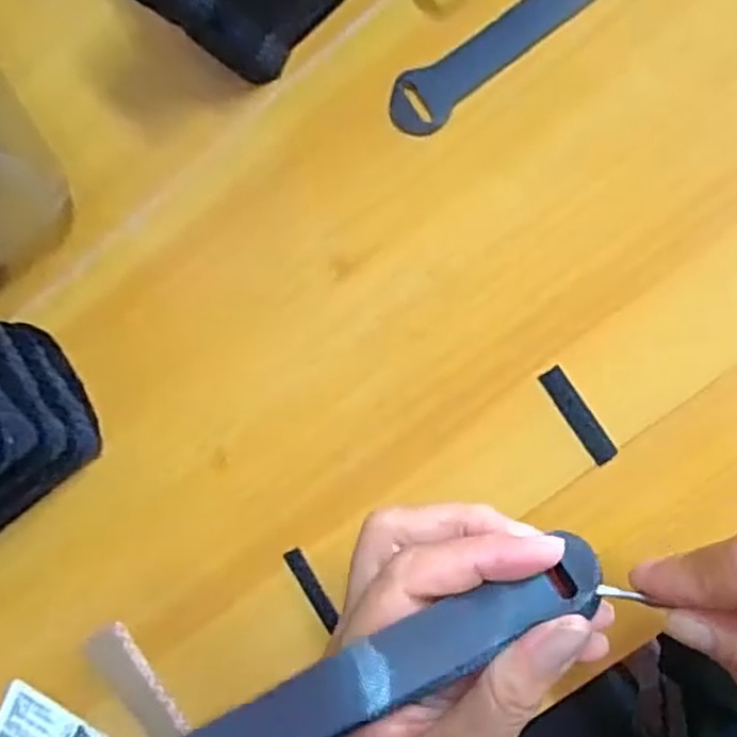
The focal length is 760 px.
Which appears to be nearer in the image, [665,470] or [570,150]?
[665,470]

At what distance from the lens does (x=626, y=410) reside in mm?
310

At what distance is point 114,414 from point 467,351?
0.182 metres

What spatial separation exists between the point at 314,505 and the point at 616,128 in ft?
0.698

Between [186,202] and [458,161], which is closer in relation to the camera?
[458,161]

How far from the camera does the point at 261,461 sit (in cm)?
38.1

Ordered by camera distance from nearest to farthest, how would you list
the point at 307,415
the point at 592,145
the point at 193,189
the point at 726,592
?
1. the point at 726,592
2. the point at 592,145
3. the point at 307,415
4. the point at 193,189

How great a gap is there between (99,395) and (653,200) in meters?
0.280

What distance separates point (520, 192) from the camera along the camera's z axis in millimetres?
344

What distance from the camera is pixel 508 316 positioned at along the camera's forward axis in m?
0.339

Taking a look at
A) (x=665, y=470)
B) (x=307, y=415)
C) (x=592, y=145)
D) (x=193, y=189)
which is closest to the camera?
(x=665, y=470)

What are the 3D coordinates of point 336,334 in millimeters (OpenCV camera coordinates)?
(-10, -13, 375)

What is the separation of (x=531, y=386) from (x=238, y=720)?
7.26 inches

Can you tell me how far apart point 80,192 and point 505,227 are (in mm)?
211

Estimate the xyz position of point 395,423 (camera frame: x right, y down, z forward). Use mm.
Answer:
(16, 26, 352)

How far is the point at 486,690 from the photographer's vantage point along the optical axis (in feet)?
0.677

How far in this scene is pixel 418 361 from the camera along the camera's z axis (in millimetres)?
355

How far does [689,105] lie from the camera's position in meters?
0.317

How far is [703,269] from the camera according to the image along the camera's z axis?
0.308 m

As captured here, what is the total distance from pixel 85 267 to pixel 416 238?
167 mm

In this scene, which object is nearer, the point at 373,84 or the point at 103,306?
the point at 373,84

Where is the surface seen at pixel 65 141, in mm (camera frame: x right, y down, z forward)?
(-132, -102, 437)

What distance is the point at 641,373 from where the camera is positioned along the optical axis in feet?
1.019
